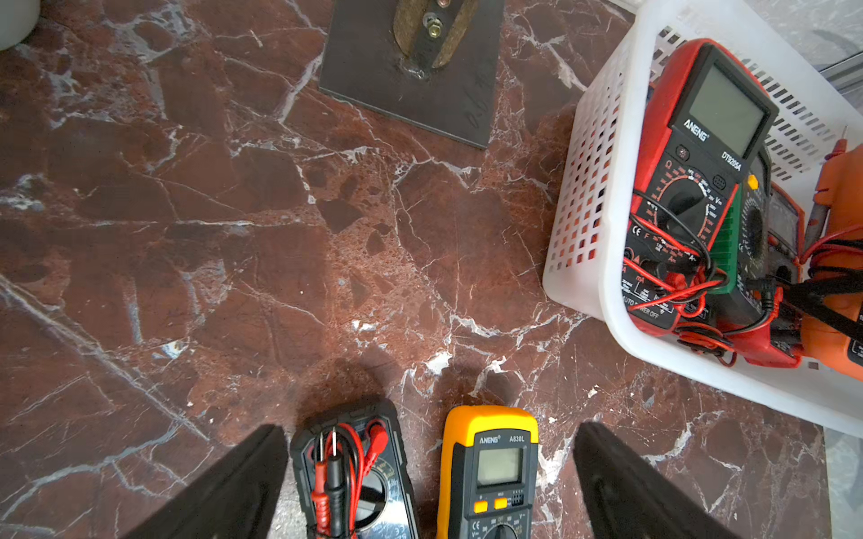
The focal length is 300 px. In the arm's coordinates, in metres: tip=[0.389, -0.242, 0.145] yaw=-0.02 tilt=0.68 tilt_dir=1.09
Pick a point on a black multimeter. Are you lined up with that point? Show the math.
Black multimeter: at (390, 515)
Where the gripper would land if lowered vertically: (366, 366)
Gap right in the picture ≈ 0.013 m
Gap up in the picture ≈ -0.082 m
Picture right, in the arm's axes = (cos(yaw), sin(yaw)) = (cos(-0.02), sin(-0.02)) = (1.000, -0.020)
Picture up, in the arm's axes = (-sin(yaw), cos(yaw)) = (0.020, 1.000)
Move = gap right × picture right + gap up × picture up = 0.013 × (1.000, -0.020) + (-0.082) × (0.020, 1.000) = (0.011, -0.082) m
Target = tip + move = (0.389, -0.242) + (0.011, -0.082) = (0.400, -0.324) m
Length of the move = √(0.011² + (-0.082)²) = 0.083 m
Lined up (within 0.02 m)? 0.083 ≥ 0.02, so no
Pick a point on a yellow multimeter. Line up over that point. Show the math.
Yellow multimeter: at (489, 466)
Where the gripper would land if lowered vertically: (366, 366)
Gap right in the picture ≈ 0.080 m
Gap up in the picture ≈ -0.062 m
Picture right, in the arm's axes = (cos(yaw), sin(yaw)) = (cos(-0.02), sin(-0.02)) = (1.000, -0.020)
Picture up, in the arm's axes = (-sin(yaw), cos(yaw)) = (0.020, 1.000)
Move = gap right × picture right + gap up × picture up = 0.080 × (1.000, -0.020) + (-0.062) × (0.020, 1.000) = (0.079, -0.064) m
Target = tip + move = (0.389, -0.242) + (0.079, -0.064) = (0.468, -0.306) m
Length of the move = √(0.079² + (-0.064)²) = 0.102 m
Already lined up (within 0.02 m)? 0.102 ≥ 0.02, so no
